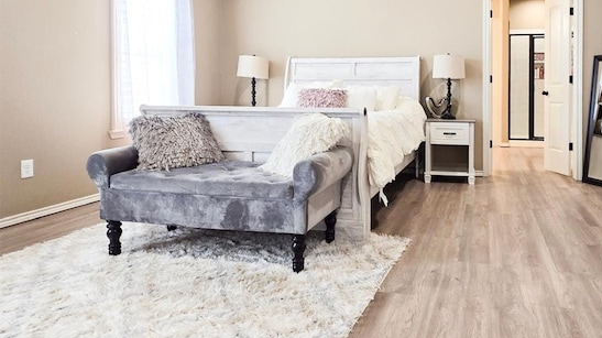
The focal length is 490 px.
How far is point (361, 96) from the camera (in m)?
4.723
